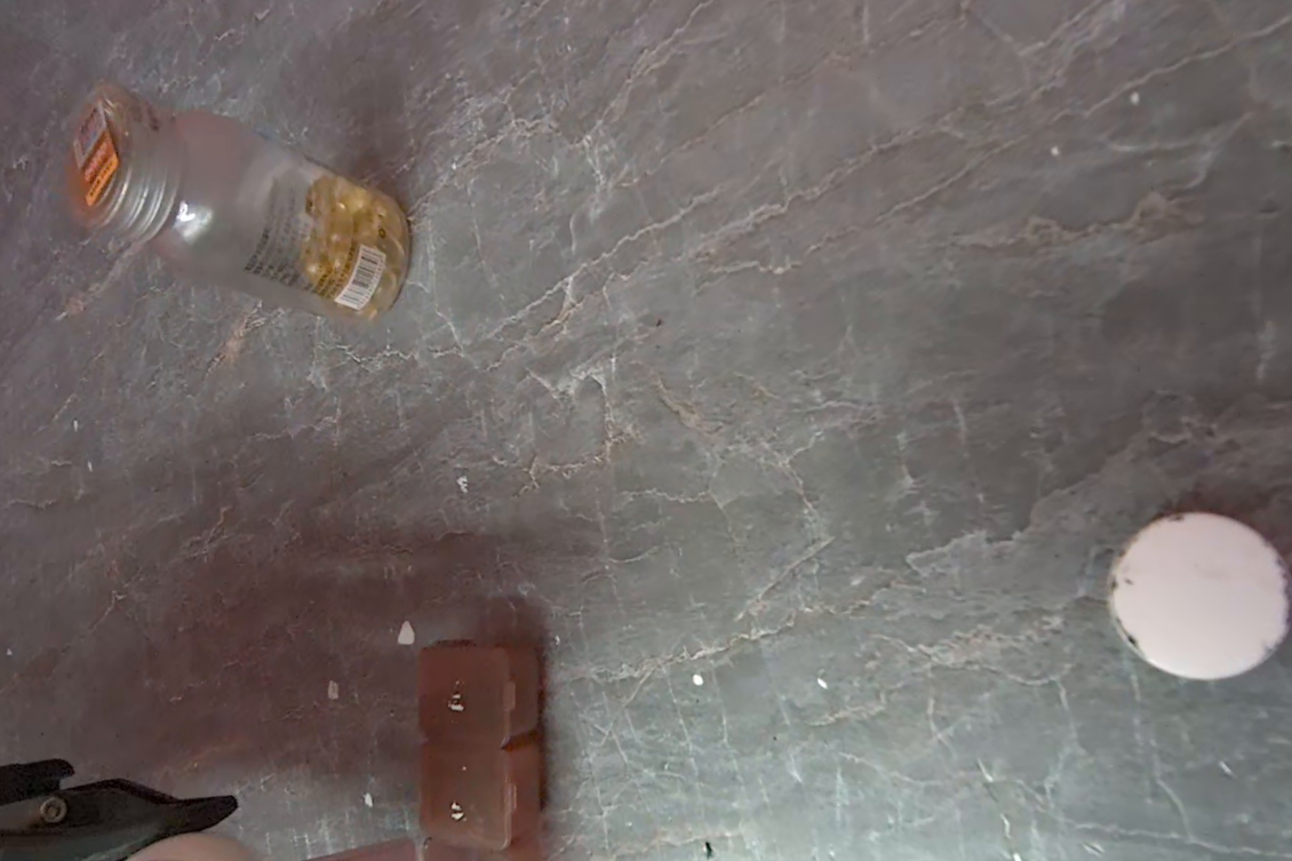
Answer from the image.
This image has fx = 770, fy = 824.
**After rotating the image a quarter turn to the right, would the round white cap @ (1201, 576) sit above or below the jar?**
below

**If a plate must go to the left of both the jar and the round white cap @ (1201, 576) in the image, which one must it go beside, the jar or the round white cap @ (1201, 576)?**
the jar

**If the photo were rotated 90 degrees clockwise, which would be further left: the jar or the round white cap @ (1201, 576)?**
the round white cap

